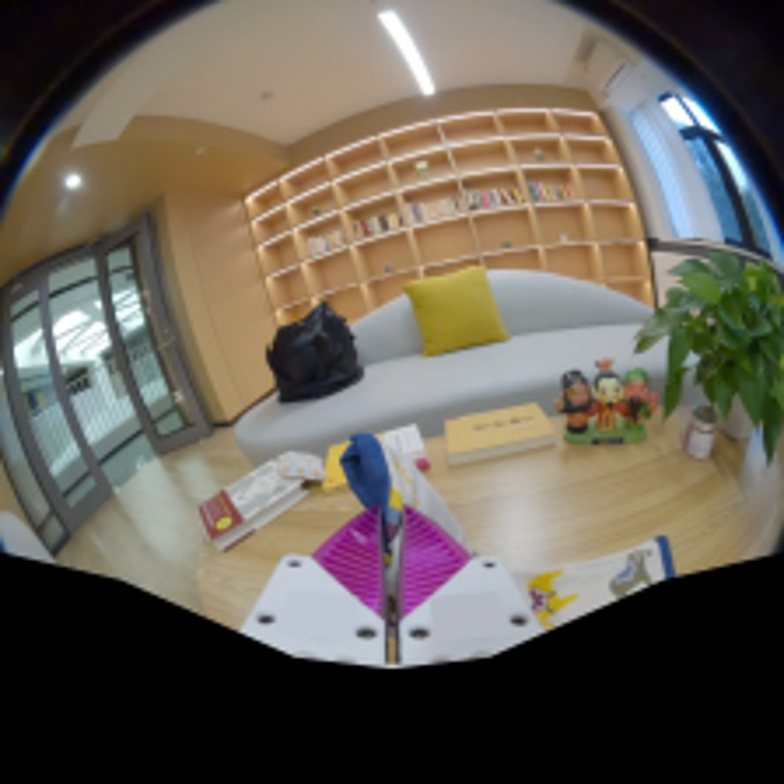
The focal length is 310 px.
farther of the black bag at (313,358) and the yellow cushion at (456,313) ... yellow cushion
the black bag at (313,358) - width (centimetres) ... 34
